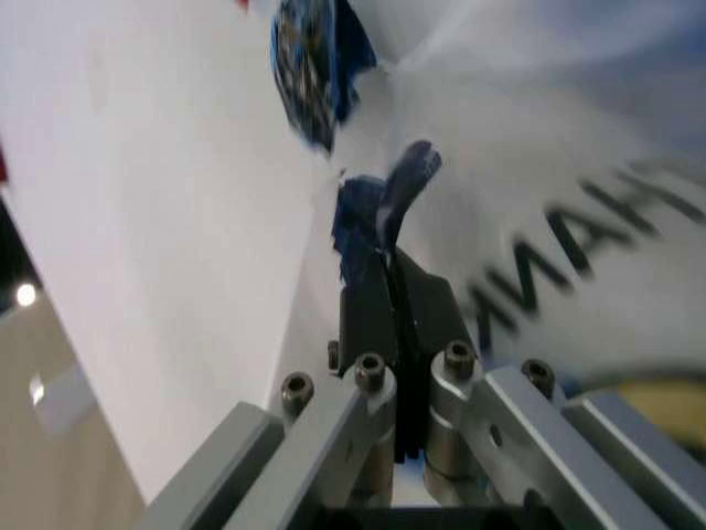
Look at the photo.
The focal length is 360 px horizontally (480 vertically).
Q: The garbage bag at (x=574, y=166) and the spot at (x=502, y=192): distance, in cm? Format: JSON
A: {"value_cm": 2.7}
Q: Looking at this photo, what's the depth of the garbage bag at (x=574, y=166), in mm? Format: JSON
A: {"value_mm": 133}
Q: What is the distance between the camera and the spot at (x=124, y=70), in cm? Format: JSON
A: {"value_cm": 33.1}
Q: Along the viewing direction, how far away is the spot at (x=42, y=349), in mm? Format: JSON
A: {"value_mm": 1696}
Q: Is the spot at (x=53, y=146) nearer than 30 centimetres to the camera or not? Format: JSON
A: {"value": false}
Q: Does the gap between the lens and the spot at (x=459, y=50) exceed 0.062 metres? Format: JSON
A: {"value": true}
